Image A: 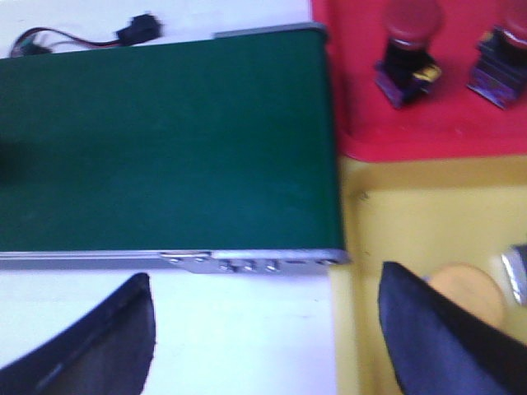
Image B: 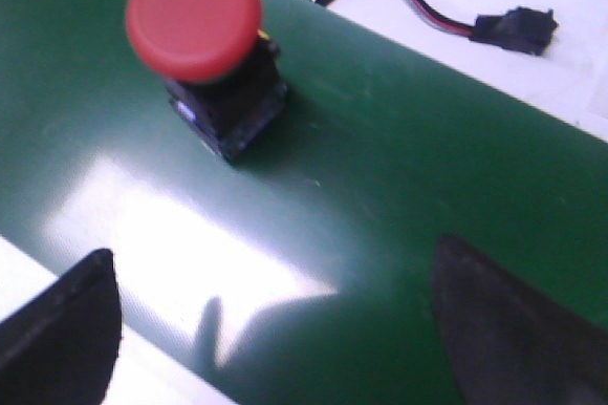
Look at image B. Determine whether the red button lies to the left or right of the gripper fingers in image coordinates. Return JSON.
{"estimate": "left"}
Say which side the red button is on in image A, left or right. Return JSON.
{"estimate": "right"}
